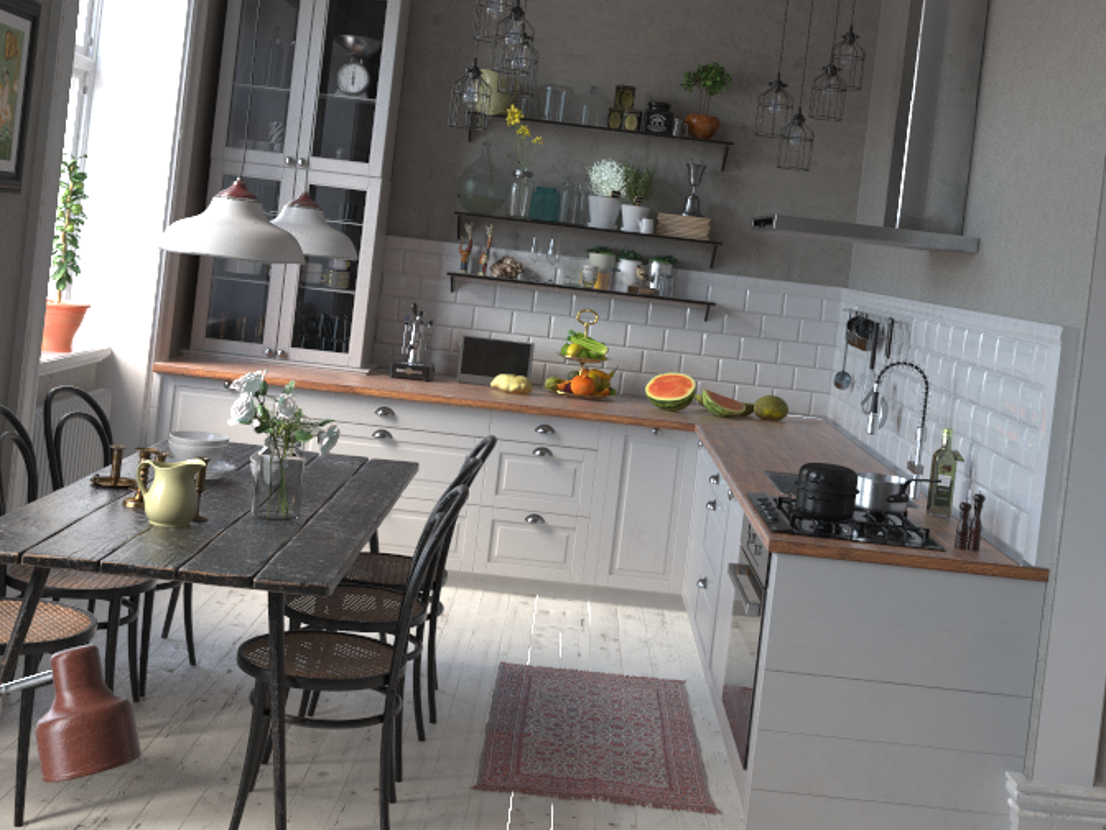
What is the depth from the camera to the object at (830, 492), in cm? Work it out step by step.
Opposite edges: (795, 491), (857, 491)
True size across the view ≈ 17.9 cm
Size in pixels = 857 - 795 = 62 px
Focal length ≈ 1460 px
Distance = focal length · true size / size in pixels = 1460 · 17.9 / 62 = 421.5 cm
